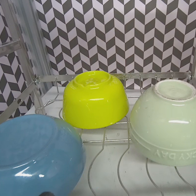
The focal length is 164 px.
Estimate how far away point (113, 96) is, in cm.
26.1
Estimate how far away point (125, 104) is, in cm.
28.6
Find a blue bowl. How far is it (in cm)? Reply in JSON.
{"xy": [21, 163], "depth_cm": 15.4}
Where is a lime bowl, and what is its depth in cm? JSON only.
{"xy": [94, 102], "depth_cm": 25.3}
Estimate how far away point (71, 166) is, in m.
0.17
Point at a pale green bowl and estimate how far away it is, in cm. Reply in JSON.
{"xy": [172, 122], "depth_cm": 19.1}
